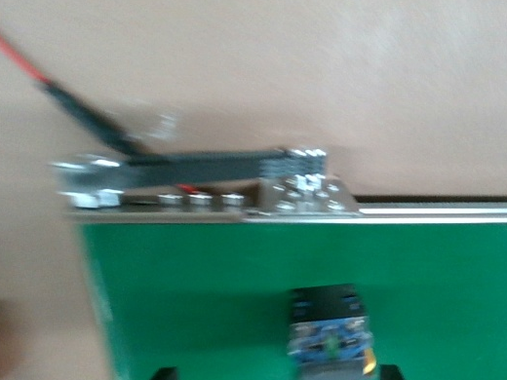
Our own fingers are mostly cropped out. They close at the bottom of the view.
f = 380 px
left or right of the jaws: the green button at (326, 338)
Right.

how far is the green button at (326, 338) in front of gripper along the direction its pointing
1.6 centimeters.

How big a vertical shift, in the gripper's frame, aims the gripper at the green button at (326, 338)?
Up: 1.2 centimeters.

